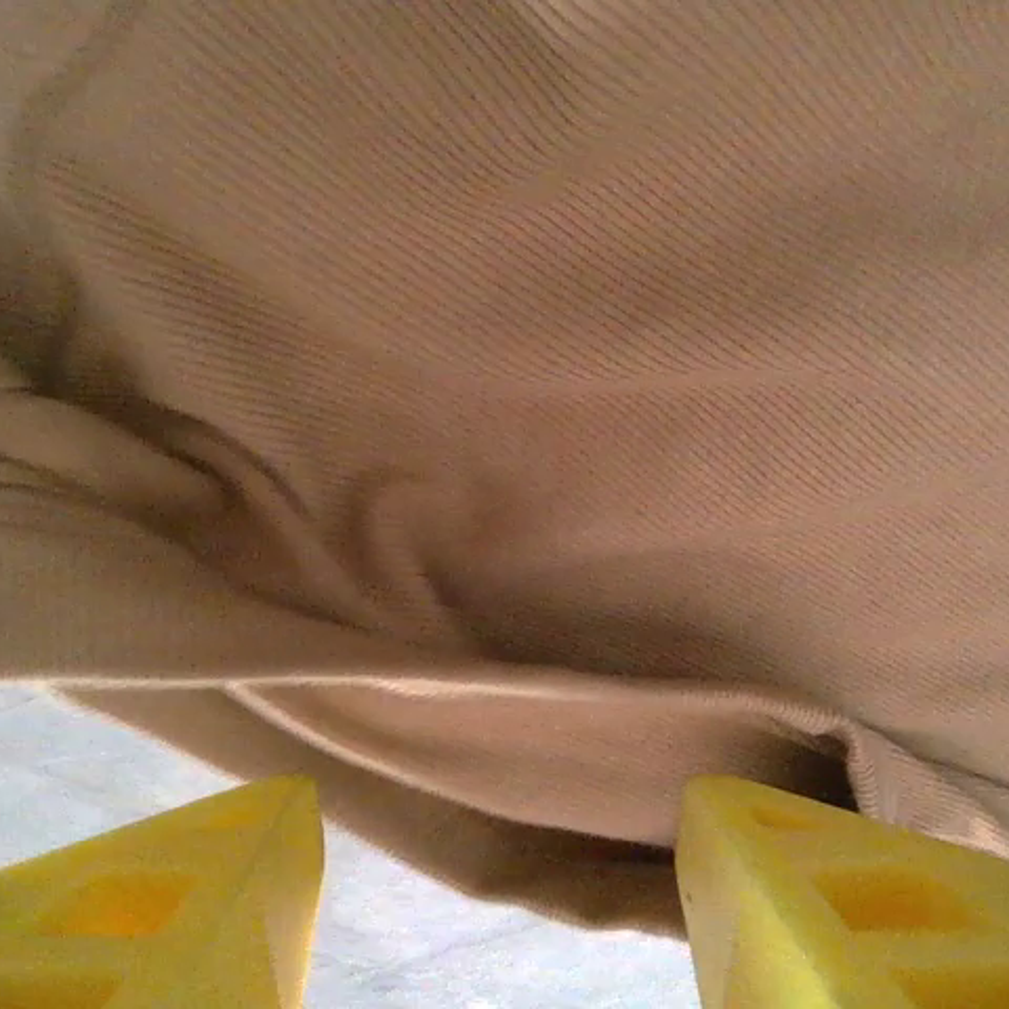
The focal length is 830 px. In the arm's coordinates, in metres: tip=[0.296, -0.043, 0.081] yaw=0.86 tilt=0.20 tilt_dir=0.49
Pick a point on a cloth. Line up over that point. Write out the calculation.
Cloth: at (501, 419)
Where the gripper would land: (432, 539)
Offset right in the image: about 0.012 m
Offset up in the image: about 0.022 m
Image right, in the arm's axes = (cos(yaw), sin(yaw)) = (cos(0.86), sin(0.86)) = (0.652, 0.758)
Image up, in the arm's axes = (-sin(yaw), cos(yaw)) = (-0.758, 0.652)
Move = offset right * image right + offset up * image up = 0.012 * (0.652, 0.758) + 0.022 * (-0.758, 0.652) = (-0.009, 0.023) m
New position = tip + move = (0.296, -0.043) + (-0.009, 0.023) = (0.287, -0.020) m
Length of the move = sqrt((-0.009)^2 + 0.023^2) = 0.025 m
Lined up to begin with (within 0.02 m)? 0.025 >= 0.02, so no
